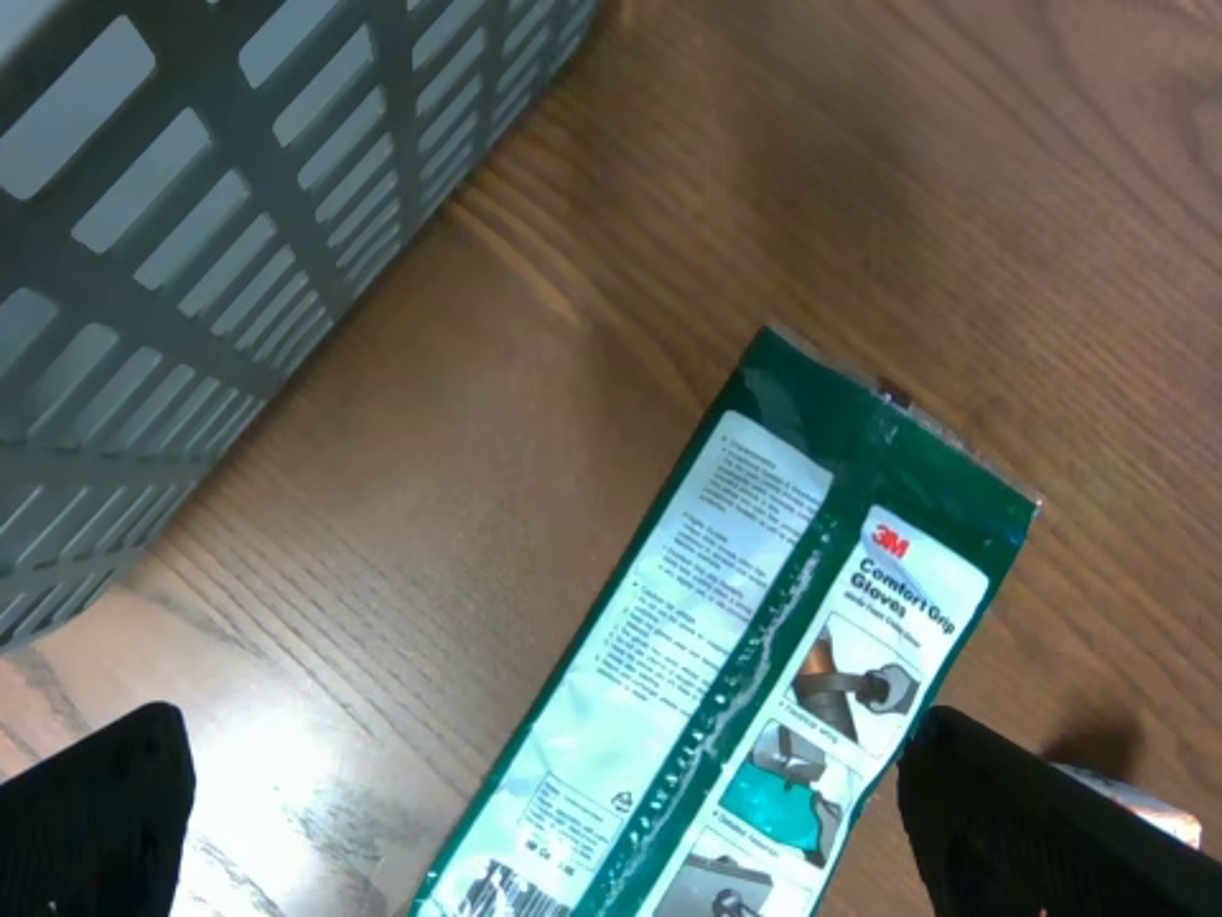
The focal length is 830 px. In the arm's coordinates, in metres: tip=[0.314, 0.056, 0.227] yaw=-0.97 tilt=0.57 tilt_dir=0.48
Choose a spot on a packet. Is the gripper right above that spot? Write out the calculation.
Packet: pixel (803, 584)
Spot straight below the gripper: (489, 610)
Gap right in the image ≈ 0.123 m
Gap up in the image ≈ 0.011 m
Image right, in the arm's axes = (cos(yaw), sin(yaw)) = (cos(-0.97), sin(-0.97)) = (0.565, -0.825)
Image up, in the arm's axes = (-sin(yaw), cos(yaw)) = (0.825, 0.565)
Move = gap right * image right + gap up * image up = 0.123 * (0.565, -0.825) + 0.011 * (0.825, 0.565) = (0.079, -0.095) m
Goal = tip + move = (0.314, 0.056) + (0.079, -0.095) = (0.393, -0.039) m
Length of the move = sqrt(0.079^2 + (-0.095)^2) = 0.124 m
Lined up (within 0.02 m)? 0.124 >= 0.02, so no
